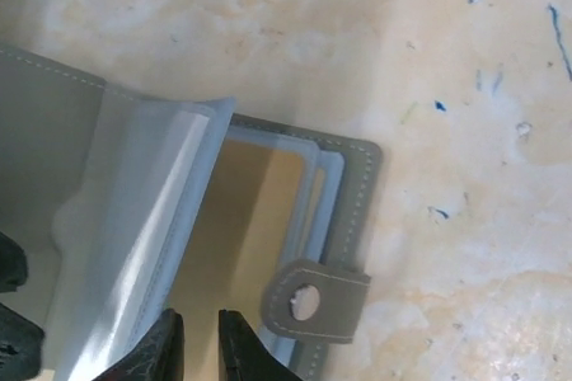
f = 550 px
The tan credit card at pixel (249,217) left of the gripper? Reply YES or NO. NO
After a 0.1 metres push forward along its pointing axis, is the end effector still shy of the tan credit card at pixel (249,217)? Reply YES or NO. NO
